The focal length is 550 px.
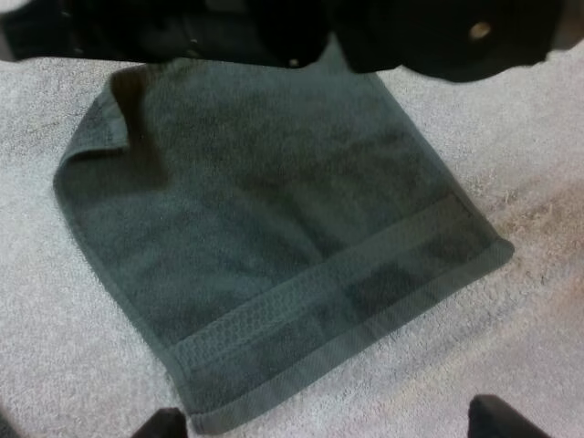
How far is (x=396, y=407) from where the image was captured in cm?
36.2

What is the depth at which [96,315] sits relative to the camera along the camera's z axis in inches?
13.70

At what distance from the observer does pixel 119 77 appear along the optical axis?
0.41 m

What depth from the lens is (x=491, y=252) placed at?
1.368 ft

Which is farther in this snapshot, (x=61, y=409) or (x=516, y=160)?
(x=516, y=160)

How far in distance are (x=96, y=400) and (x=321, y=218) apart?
18.7 cm

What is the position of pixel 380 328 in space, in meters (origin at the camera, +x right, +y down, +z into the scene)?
(0.053, 0.068, 0.378)

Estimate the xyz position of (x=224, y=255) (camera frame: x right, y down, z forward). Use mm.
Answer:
(-53, 18, 375)

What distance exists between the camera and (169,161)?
1.280ft

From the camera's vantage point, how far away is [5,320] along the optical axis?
337 mm

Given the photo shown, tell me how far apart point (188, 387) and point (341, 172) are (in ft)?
0.61

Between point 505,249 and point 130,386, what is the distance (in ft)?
0.92

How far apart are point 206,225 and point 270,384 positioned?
11.4cm

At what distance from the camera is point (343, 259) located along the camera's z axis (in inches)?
15.41

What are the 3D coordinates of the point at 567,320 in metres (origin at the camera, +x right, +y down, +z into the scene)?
(0.193, 0.067, 0.410)

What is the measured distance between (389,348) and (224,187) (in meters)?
0.16

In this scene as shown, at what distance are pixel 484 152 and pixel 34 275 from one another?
13.54 inches

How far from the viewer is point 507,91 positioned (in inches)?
19.04

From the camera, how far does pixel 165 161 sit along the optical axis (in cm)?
39.0
